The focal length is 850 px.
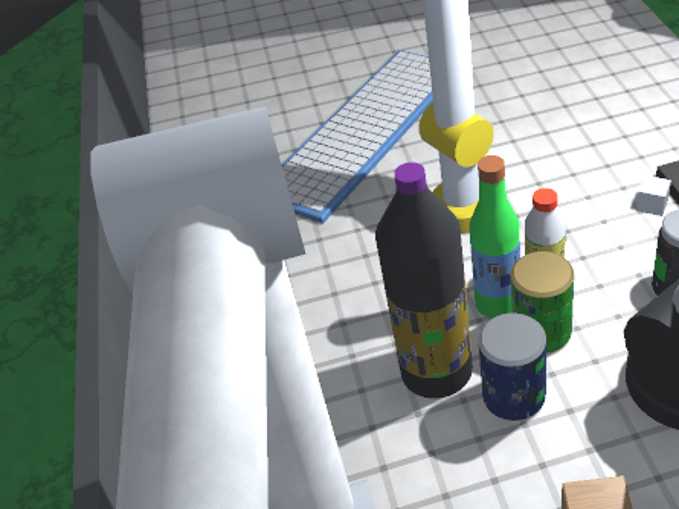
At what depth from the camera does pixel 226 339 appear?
0.502 meters

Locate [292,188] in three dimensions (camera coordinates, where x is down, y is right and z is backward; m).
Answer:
(-0.099, -0.069, -1.298)

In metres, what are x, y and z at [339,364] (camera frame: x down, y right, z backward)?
(0.137, 0.001, -1.065)

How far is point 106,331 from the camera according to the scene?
2.807 feet

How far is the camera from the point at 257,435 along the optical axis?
489mm

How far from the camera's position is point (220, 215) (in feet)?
1.791

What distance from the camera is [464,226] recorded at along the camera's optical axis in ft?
3.872

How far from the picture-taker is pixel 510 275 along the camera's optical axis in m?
1.020

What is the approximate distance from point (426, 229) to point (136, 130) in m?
0.670

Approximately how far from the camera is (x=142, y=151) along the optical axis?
22.02 inches

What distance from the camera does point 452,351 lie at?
951 mm

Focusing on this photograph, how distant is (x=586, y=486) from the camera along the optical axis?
83.1cm

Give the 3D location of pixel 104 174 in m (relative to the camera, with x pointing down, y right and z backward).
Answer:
(-0.049, -0.143, -0.550)
